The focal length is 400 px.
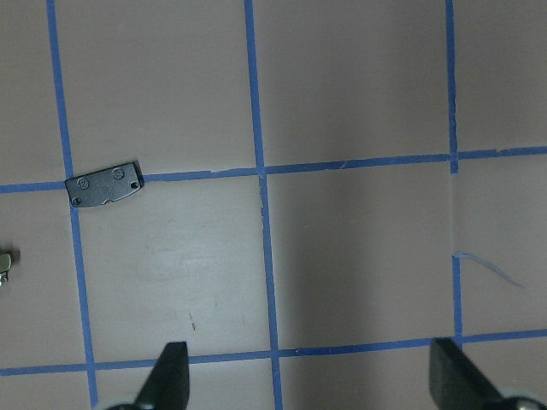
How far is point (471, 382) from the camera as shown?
0.114 metres

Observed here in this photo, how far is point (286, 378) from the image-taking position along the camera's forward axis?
0.523 metres

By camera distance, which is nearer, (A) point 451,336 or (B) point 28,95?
(B) point 28,95

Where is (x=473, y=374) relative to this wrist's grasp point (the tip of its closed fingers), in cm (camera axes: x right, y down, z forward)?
(4.7, -0.7, -4.3)

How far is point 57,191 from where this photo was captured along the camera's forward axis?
499 mm

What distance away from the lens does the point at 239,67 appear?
0.488 m

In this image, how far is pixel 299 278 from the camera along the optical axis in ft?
1.680

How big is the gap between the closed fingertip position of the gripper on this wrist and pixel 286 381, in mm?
403

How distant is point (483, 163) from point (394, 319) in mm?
230

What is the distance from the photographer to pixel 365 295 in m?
0.515

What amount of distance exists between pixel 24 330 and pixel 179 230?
243mm

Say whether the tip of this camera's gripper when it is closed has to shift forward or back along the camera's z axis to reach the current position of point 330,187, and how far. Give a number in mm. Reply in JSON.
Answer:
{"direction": "forward", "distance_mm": 342}

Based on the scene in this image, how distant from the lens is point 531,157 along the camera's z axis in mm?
501

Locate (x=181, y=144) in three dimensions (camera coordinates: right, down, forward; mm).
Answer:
(-118, -77, 495)

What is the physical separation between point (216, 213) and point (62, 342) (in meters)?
0.265

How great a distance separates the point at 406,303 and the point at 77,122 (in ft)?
1.564

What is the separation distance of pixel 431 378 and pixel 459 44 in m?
0.465

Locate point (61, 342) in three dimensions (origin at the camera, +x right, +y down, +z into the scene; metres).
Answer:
(-0.279, 0.178, 0.516)

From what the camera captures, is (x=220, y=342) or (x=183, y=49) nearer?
(x=183, y=49)

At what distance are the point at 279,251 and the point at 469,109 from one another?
297mm

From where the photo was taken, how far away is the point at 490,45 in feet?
1.604

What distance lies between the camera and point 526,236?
1.674 feet

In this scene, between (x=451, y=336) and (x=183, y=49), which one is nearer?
(x=183, y=49)

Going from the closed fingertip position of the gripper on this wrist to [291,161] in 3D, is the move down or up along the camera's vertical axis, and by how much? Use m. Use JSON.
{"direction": "up", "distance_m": 0.114}

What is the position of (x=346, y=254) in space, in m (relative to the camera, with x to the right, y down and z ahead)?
(0.091, 0.061, 0.510)
